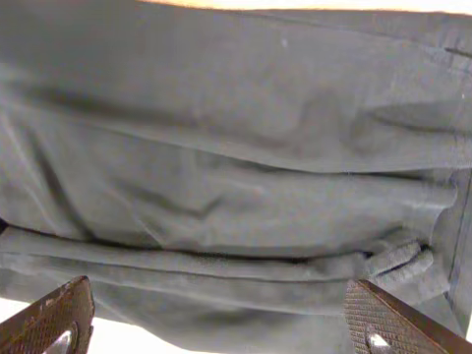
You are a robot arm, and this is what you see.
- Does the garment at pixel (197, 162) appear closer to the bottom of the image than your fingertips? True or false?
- False
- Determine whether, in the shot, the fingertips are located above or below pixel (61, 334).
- Above
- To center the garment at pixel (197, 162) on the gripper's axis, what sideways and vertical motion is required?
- Left: 2.5 cm, down: 2.9 cm
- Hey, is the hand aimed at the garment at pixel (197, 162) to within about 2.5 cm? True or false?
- False
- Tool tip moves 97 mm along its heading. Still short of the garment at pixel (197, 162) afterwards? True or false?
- True
